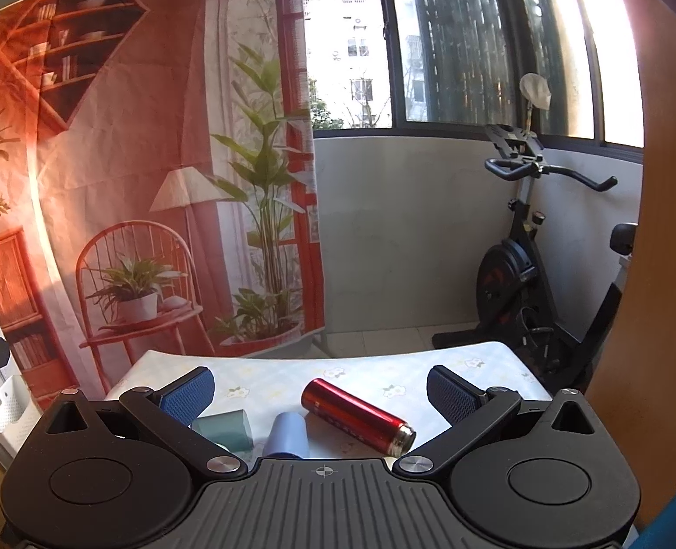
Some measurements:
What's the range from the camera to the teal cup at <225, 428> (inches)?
16.3 inches.
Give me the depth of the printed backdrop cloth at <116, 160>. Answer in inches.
28.2 inches.
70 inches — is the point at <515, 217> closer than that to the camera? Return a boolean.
True
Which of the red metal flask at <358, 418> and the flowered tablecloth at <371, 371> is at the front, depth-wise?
The red metal flask.
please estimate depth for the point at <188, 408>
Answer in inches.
3.9 inches.
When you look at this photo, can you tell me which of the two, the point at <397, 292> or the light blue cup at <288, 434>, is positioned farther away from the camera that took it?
The point at <397, 292>.
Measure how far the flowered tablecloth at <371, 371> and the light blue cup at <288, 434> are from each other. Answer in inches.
10.3 inches.
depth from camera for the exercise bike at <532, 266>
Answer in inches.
40.0 inches.
